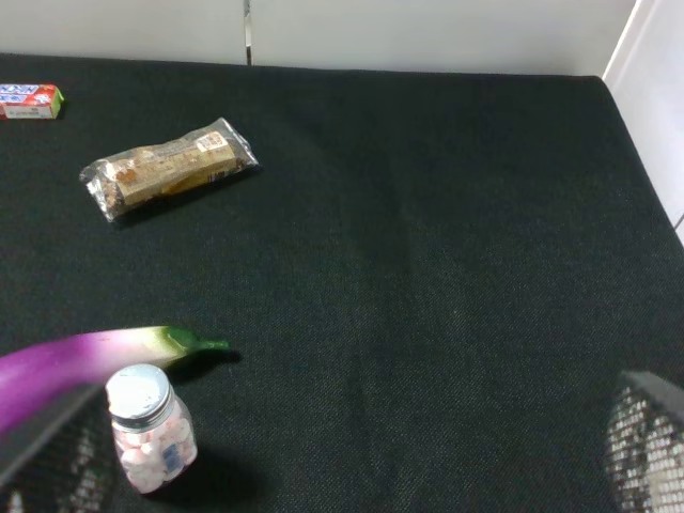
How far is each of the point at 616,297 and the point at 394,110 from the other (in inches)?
10.44

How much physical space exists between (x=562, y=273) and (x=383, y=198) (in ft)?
0.507

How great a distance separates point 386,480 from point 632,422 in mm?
290

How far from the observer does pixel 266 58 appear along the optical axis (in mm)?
669

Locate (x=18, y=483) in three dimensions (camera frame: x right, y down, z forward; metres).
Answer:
(-0.047, 0.033, 0.095)

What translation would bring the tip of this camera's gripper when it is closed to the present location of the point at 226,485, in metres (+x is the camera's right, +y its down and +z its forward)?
(-0.070, 0.101, 0.258)

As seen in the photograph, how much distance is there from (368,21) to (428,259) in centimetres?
27.6

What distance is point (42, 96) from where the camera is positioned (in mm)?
570

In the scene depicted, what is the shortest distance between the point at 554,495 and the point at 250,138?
1.228 ft

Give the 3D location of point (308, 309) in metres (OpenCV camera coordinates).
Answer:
(-0.026, 0.037, 0.464)

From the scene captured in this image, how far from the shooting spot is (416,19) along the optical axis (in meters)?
0.647

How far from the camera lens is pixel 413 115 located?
621mm

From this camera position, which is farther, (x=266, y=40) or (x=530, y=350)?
(x=266, y=40)

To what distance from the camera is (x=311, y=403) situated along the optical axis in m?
0.416

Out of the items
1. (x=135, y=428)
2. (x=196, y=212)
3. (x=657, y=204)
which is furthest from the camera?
(x=657, y=204)

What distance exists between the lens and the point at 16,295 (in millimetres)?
451

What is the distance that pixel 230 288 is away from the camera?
47.0 centimetres

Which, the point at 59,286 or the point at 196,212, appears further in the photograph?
the point at 196,212

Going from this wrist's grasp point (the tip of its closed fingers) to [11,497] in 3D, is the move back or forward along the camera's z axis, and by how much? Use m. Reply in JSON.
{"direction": "back", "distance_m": 0.027}

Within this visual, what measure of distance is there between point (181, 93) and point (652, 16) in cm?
45.3

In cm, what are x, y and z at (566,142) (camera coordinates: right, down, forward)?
(20.9, -10.8, 61.4)

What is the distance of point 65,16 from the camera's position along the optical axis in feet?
2.047

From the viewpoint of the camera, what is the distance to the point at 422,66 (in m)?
0.688

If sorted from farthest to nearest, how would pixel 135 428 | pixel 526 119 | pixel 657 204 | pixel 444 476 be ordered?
pixel 526 119 → pixel 657 204 → pixel 444 476 → pixel 135 428

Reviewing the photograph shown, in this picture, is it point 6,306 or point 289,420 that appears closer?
point 289,420

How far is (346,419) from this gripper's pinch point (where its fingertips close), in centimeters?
30.0

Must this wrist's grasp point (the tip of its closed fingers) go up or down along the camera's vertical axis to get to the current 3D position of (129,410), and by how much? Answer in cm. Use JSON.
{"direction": "down", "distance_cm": 4.4}
